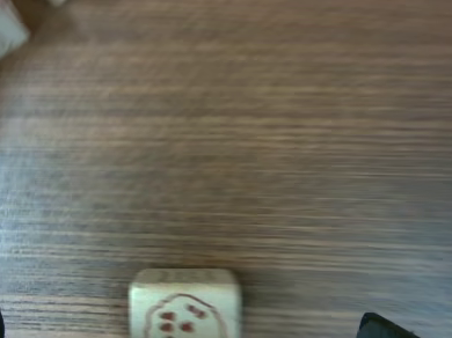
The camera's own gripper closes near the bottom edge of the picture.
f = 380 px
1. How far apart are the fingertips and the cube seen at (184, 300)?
approx. 0.5 inches
